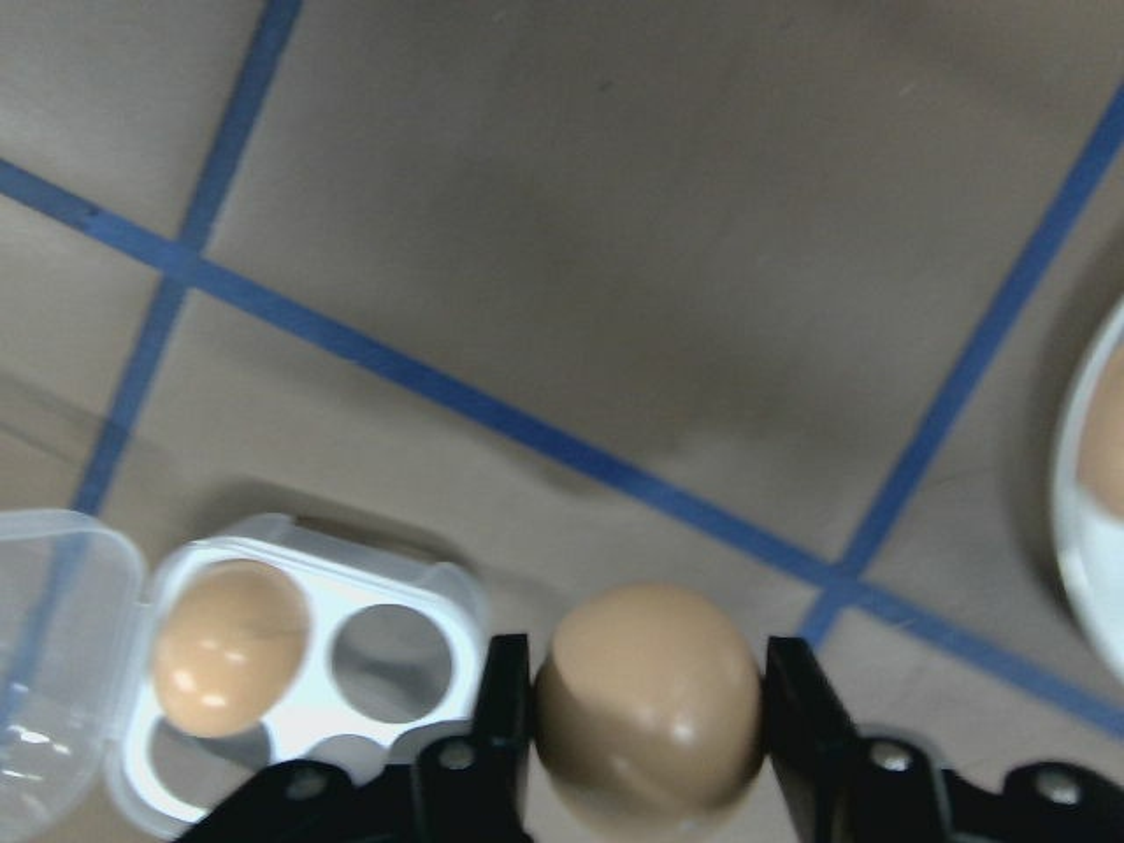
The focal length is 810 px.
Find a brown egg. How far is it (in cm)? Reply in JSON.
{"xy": [650, 684], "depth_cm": 12.6}
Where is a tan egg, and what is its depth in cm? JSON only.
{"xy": [232, 640], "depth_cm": 21.6}
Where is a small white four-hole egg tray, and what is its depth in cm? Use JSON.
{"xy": [309, 715], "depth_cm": 25.2}
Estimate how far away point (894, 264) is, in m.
0.251
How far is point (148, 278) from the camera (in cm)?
25.8
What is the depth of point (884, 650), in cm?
27.5
